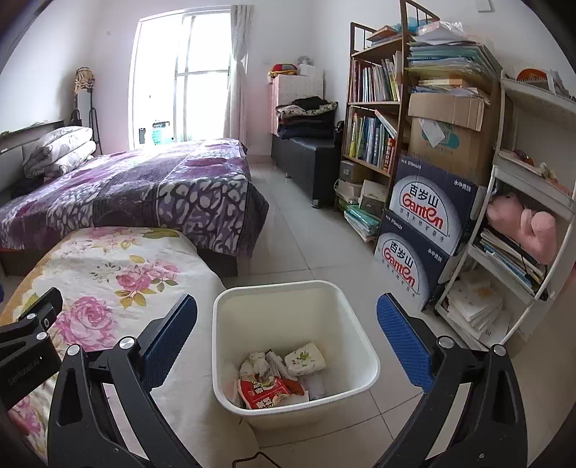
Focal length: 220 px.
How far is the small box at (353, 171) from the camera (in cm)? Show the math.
Physical size: about 18.0 cm
Edge pixels: (339, 169), (371, 175)
Size in the image = sqrt((371 - 339)^2 + (175 - 169)^2) = 33 px
Depth = focal length * physical size / size in the image = 220 * 18.0 / 33 = 120.0 cm
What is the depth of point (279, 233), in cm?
108.8
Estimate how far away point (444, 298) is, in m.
0.603
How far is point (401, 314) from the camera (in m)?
0.084
